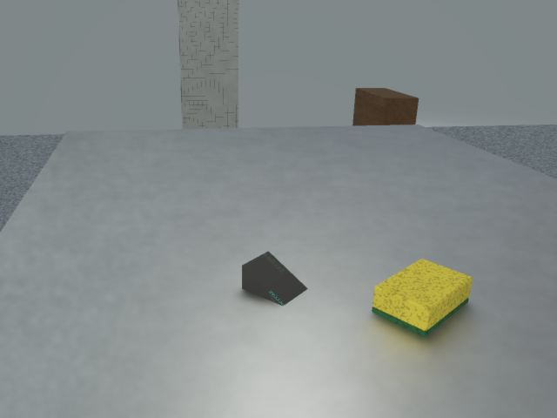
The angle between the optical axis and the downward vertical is 69°.
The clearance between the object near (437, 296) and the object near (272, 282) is 0.083 m.
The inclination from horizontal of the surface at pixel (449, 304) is 90°.
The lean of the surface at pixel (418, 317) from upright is 0°.
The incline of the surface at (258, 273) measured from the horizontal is 27°.
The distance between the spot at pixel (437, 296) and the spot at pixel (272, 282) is 0.184 m.
